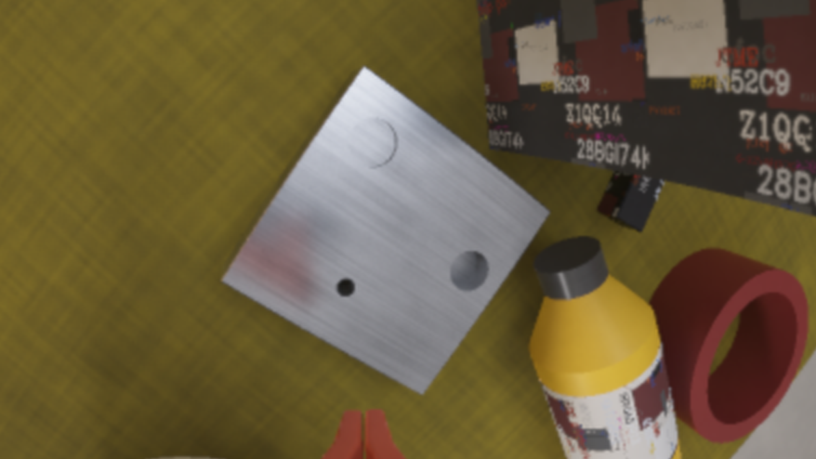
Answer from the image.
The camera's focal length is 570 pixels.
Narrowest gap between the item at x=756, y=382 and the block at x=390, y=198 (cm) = 9.6
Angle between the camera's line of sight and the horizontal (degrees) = 70
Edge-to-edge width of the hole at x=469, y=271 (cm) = 1.7
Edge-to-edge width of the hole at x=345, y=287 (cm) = 0.8
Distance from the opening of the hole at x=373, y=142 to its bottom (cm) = 0.3
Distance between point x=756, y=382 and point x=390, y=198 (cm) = 24.8
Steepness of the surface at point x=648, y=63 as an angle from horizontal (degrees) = 90
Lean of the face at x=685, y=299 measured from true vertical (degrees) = 0
